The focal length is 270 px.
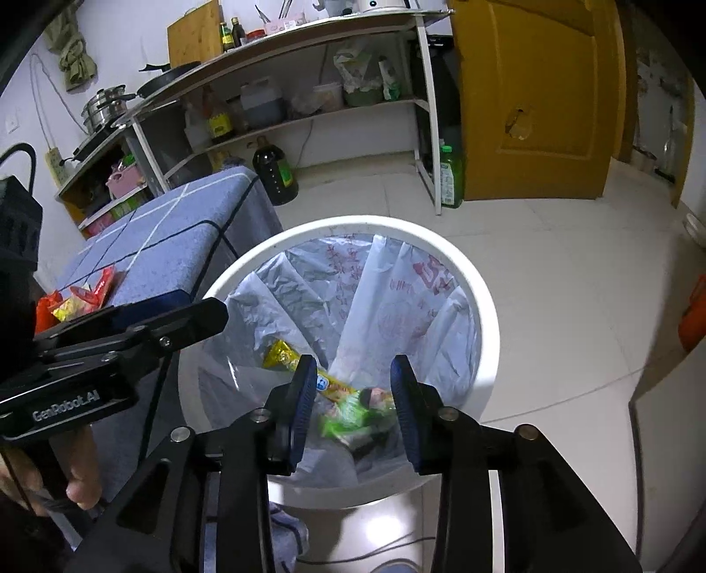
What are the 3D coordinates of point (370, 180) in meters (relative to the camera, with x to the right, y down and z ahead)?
(0.090, -0.538, 1.188)

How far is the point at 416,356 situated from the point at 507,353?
1.299 feet

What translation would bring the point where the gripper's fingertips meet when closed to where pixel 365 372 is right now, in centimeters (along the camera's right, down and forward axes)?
(1.5, 5.6, 19.2)

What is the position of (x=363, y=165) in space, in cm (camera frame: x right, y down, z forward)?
(5.8, -63.5, 121.9)

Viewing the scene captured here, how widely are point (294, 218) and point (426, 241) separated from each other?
0.96 meters

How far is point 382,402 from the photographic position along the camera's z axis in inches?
10.22

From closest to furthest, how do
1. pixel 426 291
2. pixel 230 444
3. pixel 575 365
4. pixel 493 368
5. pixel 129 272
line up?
pixel 230 444 → pixel 493 368 → pixel 426 291 → pixel 129 272 → pixel 575 365

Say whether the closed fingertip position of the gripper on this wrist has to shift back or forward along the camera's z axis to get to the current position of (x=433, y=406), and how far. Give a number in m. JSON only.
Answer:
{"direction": "back", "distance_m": 0.047}

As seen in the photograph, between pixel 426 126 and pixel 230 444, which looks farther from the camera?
pixel 426 126

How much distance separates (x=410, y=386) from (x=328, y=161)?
4.308 feet

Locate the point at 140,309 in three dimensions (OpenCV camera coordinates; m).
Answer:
(-0.136, 0.008, 0.137)

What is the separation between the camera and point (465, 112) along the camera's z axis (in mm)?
692

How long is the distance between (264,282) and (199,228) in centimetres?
11.7

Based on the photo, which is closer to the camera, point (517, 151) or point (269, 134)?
point (517, 151)

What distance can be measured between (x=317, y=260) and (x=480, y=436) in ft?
0.78

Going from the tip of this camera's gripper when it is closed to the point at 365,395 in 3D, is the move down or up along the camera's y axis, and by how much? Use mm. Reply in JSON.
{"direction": "down", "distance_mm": 67}

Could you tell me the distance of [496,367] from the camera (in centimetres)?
13.6

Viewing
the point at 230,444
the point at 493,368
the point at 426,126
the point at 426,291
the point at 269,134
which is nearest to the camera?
the point at 230,444

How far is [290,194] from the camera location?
1.19 meters

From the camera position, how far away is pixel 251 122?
909 mm

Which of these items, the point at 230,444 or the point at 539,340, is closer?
the point at 230,444

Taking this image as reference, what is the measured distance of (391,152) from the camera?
1.18 m

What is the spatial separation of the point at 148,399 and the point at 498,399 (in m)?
0.58

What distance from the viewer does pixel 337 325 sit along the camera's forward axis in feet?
1.04

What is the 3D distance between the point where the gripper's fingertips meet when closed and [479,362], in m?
0.08

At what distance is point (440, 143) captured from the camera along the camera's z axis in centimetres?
75.9

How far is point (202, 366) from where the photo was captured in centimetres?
19.4
